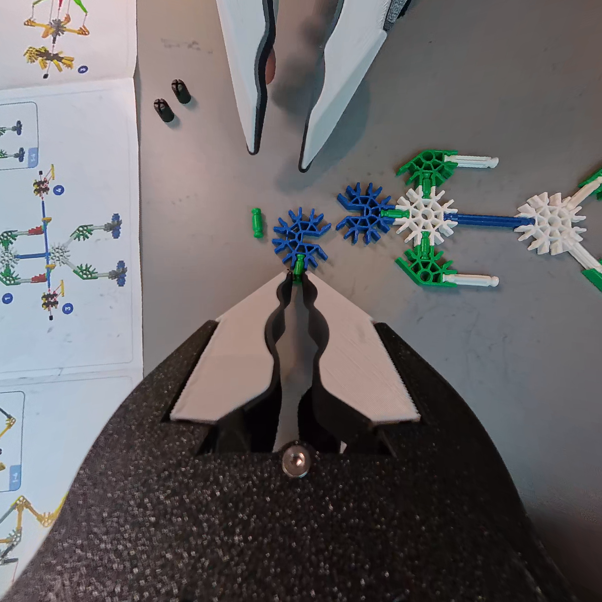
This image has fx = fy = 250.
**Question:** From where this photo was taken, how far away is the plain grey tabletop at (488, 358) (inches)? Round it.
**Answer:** The camera is 6 in from the plain grey tabletop at (488, 358).

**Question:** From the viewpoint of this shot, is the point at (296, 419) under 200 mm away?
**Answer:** Yes.

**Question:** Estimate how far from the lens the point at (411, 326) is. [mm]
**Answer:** Looks like 154 mm.

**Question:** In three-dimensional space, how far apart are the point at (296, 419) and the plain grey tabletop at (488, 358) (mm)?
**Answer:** That's roughly 121 mm.

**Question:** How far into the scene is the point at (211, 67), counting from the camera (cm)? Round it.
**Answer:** I'd say 17 cm.

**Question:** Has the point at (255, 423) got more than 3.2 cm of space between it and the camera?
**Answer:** Yes.

